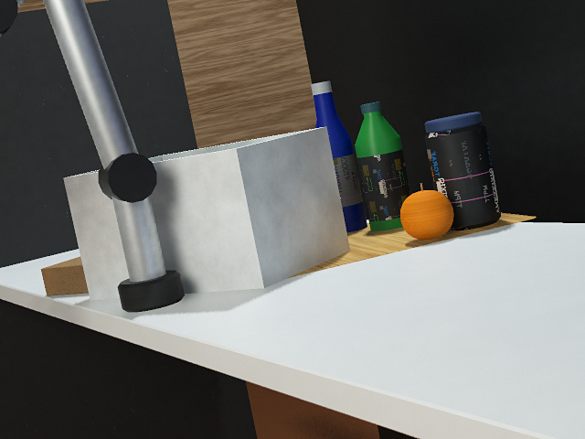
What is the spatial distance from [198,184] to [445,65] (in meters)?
0.850

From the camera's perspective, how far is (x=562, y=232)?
4.069 feet

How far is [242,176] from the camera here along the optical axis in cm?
124.5

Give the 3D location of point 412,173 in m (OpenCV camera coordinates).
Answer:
(0.247, -0.095, 2.164)

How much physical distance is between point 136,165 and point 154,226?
0.081 metres

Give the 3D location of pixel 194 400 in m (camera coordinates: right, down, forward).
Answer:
(-0.214, 0.392, 2.287)

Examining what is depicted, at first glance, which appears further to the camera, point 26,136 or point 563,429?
point 26,136

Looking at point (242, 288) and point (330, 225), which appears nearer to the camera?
point (242, 288)

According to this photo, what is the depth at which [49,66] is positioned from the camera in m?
2.133

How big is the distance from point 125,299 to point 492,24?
2.990 feet

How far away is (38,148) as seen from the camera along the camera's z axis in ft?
6.968

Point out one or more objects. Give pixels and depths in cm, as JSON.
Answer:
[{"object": "jar", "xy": [463, 169], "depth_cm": 138.4}]

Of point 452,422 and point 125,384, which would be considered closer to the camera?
point 452,422

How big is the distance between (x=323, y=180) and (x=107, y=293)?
327mm

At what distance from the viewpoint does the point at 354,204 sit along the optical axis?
1602 mm

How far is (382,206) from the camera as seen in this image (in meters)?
1.543

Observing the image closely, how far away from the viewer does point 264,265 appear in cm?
126.4

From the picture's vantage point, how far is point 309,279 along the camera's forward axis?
4.140ft
